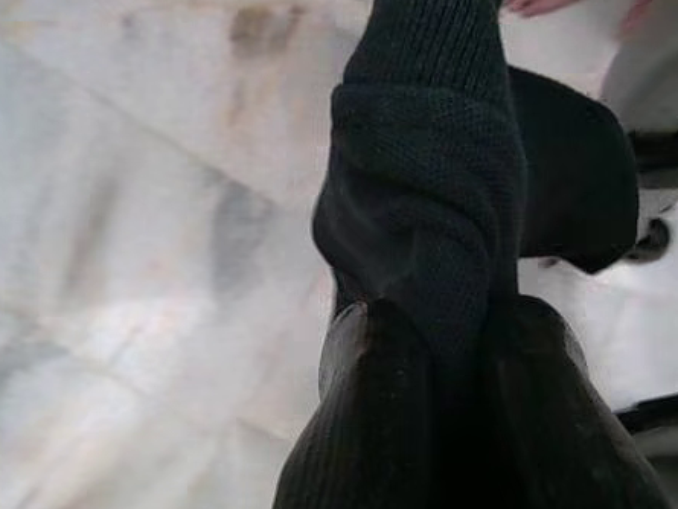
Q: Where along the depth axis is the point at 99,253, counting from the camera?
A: Roughly 851 millimeters from the viewpoint.
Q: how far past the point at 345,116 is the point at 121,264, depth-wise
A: The point at 121,264 is farther by 743 millimeters.
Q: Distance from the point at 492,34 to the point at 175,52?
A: They're about 881 millimeters apart.
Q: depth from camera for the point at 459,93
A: It's roughly 87 millimeters from the lens.
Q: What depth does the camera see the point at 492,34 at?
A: 90 millimeters.
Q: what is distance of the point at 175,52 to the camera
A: I'd estimate 899 millimeters.
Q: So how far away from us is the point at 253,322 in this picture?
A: About 790 millimeters.
